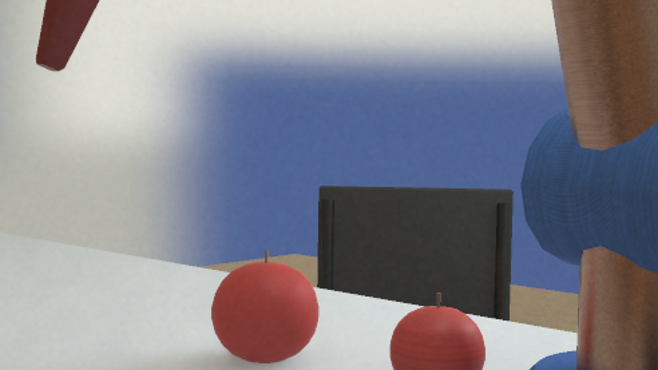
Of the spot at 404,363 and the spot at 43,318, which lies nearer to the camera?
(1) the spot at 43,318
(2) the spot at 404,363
(2)

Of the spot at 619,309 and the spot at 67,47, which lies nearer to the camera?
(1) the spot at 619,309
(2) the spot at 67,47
(2)

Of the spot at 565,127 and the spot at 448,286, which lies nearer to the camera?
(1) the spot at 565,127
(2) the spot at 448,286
(1)

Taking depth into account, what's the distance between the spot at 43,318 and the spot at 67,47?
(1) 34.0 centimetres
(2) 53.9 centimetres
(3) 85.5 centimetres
(2)

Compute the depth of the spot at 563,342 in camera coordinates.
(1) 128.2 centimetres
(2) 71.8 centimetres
(2)

